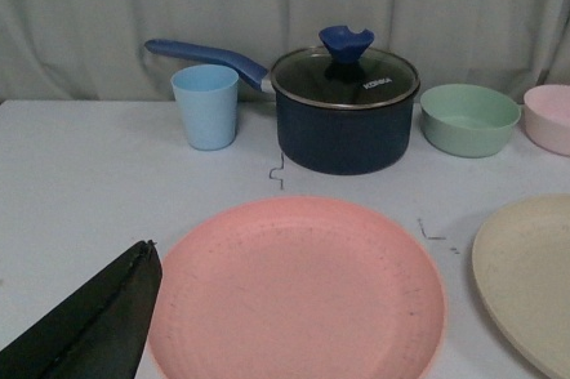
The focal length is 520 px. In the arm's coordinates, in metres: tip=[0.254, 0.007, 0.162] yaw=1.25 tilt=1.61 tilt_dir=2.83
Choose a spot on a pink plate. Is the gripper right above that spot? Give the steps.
Pink plate: at (298, 311)
Going straight down, the gripper lands: below the picture
Error right in the picture ≈ -0.012 m
Error up in the picture ≈ 0.217 m
Picture right, in the arm's axes = (cos(yaw), sin(yaw)) = (cos(1.25), sin(1.25)) = (0.315, 0.949)
Picture up, in the arm's axes = (-sin(yaw), cos(yaw)) = (-0.949, 0.315)
Move = error right * picture right + error up * picture up = -0.012 * (0.315, 0.949) + 0.217 * (-0.949, 0.315) = (-0.210, 0.057) m
New position = tip + move = (0.254, 0.007) + (-0.210, 0.057) = (0.044, 0.064) m
Length of the move = sqrt((-0.210)^2 + 0.057^2) = 0.218 m
Lined up (within 0.02 m)? 0.218 >= 0.02, so no
